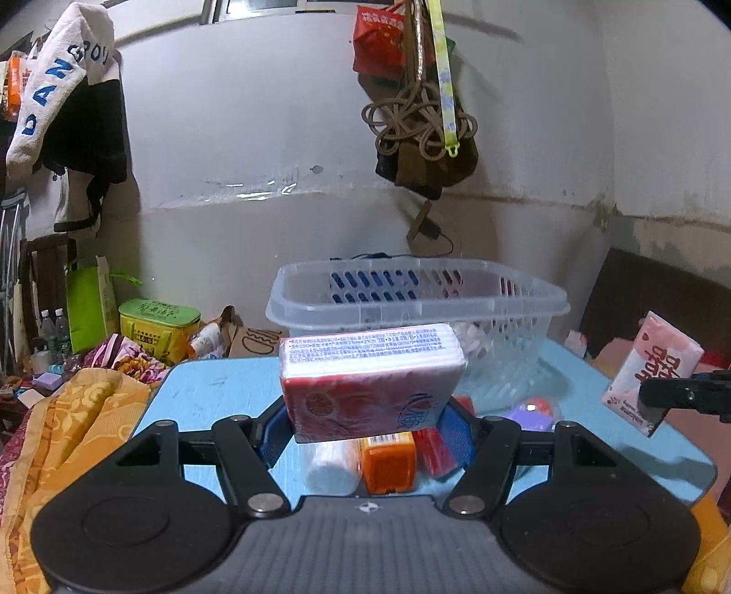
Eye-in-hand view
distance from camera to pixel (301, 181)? 96.7 centimetres.
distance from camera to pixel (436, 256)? 107.7 centimetres.
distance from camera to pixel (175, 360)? 94.6 centimetres.
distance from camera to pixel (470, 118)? 67.4 centimetres.
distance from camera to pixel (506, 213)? 106.1 centimetres.
